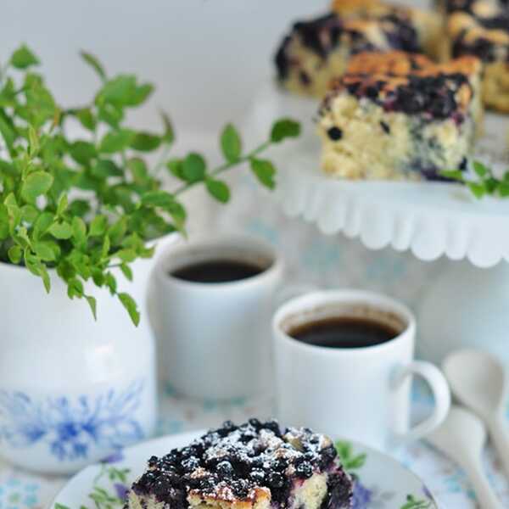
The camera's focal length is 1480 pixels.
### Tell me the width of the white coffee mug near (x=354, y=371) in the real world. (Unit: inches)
around 2.9in

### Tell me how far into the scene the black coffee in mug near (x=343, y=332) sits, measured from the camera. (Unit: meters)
around 0.753m

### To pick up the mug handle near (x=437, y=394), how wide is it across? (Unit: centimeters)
around 2.8cm

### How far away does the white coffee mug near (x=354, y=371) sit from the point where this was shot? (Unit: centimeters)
around 71.5cm

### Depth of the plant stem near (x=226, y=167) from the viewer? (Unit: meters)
around 0.752m

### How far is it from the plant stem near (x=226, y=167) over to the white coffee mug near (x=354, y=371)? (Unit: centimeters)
around 12.5cm

